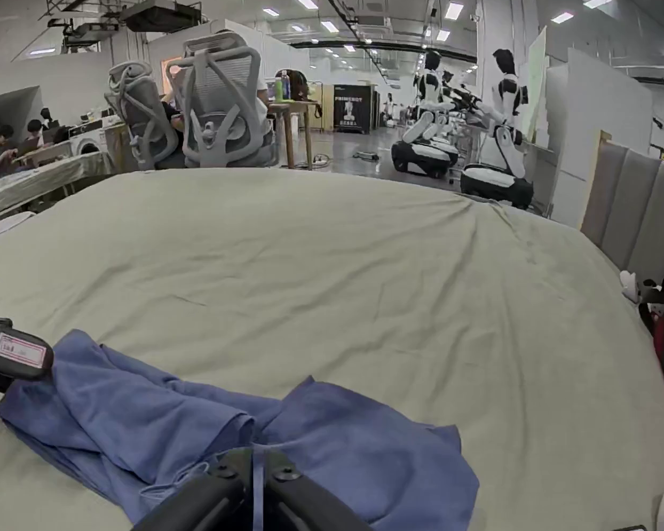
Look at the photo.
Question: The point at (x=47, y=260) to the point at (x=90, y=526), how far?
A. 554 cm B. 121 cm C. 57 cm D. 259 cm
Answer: C

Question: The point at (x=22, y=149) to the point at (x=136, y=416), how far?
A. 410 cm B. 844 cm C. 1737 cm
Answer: A

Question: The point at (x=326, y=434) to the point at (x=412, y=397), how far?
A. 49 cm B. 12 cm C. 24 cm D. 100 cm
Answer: B

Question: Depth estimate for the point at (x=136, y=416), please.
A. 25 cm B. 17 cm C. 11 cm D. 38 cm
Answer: B

